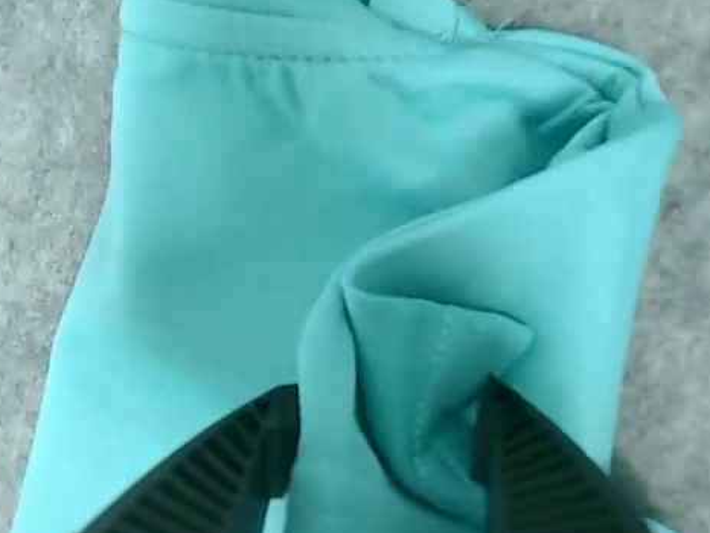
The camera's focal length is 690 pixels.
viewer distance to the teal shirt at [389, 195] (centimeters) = 14
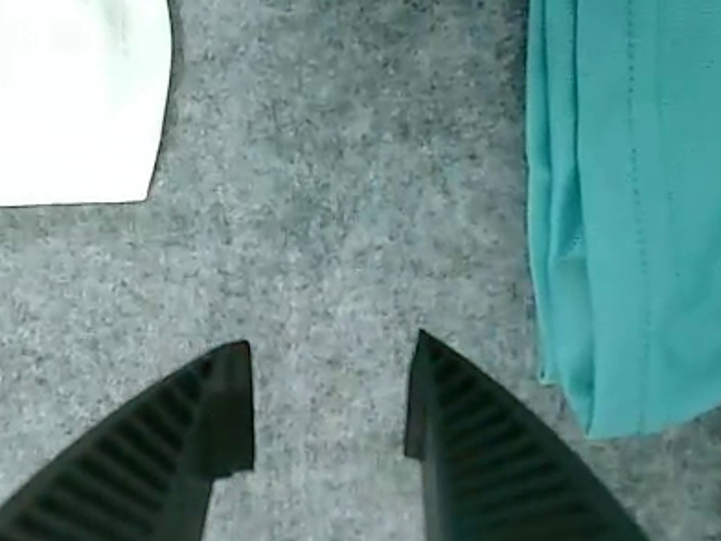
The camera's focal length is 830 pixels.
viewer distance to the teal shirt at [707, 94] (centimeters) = 20
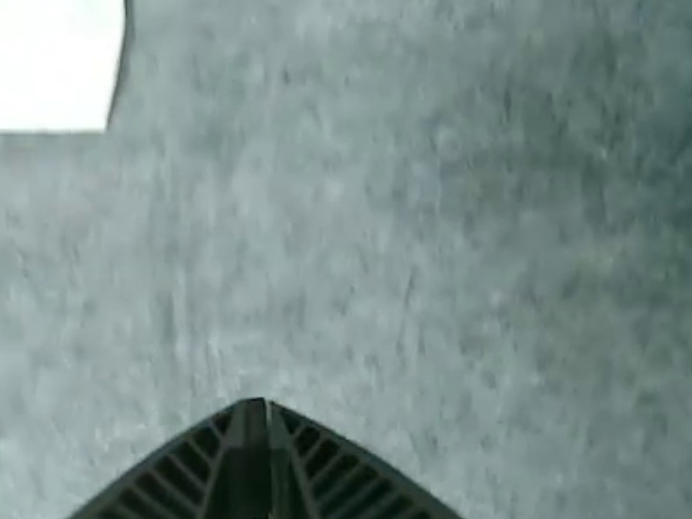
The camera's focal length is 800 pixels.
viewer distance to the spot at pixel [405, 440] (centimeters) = 27
